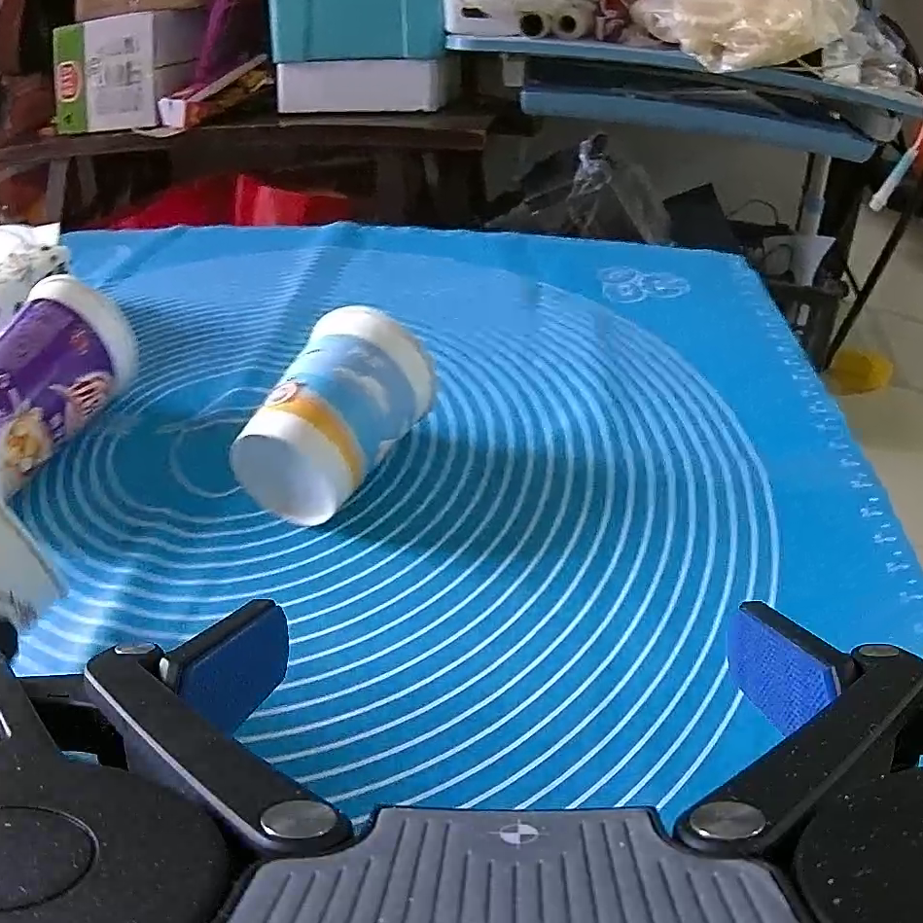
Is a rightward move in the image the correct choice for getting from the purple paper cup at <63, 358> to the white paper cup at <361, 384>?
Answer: yes
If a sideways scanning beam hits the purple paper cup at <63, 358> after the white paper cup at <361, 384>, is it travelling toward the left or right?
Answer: left
